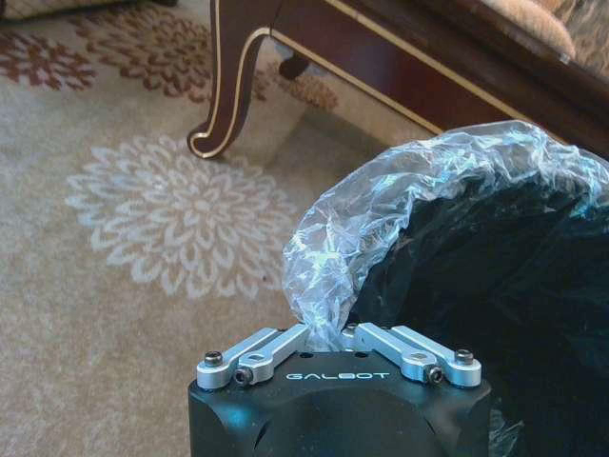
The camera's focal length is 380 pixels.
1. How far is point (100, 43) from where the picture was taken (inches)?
Approximately 39.0 inches.
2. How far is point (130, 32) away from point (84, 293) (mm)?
Approximately 912 millimetres.
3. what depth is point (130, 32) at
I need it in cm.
Approximately 110.0 centimetres.
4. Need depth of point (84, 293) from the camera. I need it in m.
Approximately 0.527 metres.
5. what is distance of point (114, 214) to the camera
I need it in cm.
Approximately 64.1 centimetres.
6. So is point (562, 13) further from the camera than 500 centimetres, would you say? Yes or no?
No.
